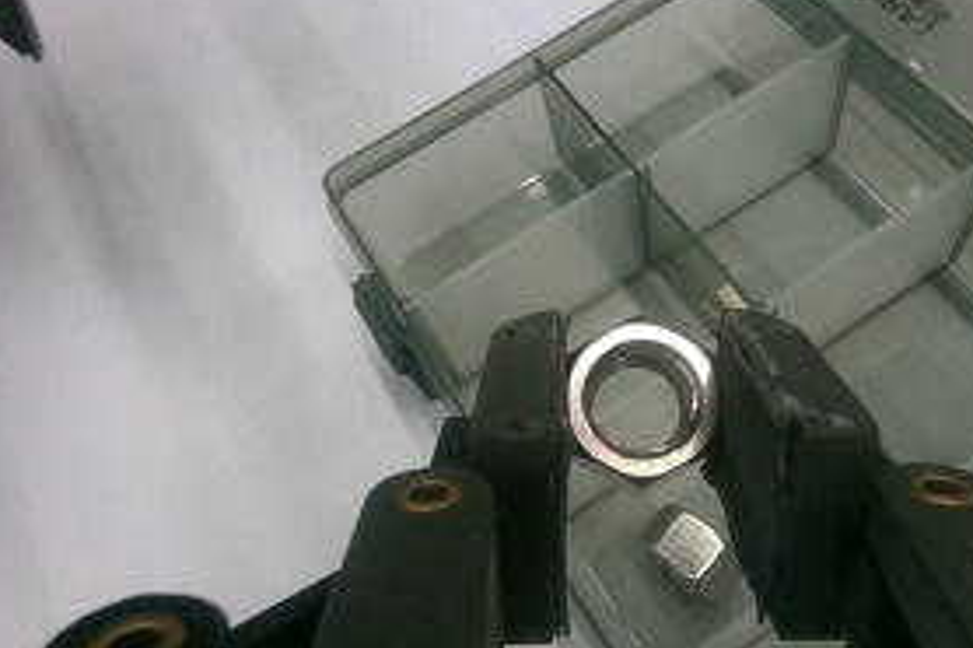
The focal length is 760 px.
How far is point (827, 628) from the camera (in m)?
0.083
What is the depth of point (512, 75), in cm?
19.9
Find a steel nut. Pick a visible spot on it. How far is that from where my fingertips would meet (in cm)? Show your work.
Where the fingertips would meet: pixel (647, 443), depth ≈ 11.2 cm
Steel nut: pixel (642, 345), depth ≈ 9.2 cm
Forward = object depth - fingertip depth = 9.2 - 11.2 = -2.0 cm
Right of the fingertips ≈ -0.2 cm
Down from the fingertips ≈ -1.3 cm
Straight-line distance = sqrt(forward^2 + right^2 + down^2) = sqrt((-2.0)^2 + (-0.2)^2 + (-1.3)^2) = 2.4 cm
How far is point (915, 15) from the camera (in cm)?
23.5
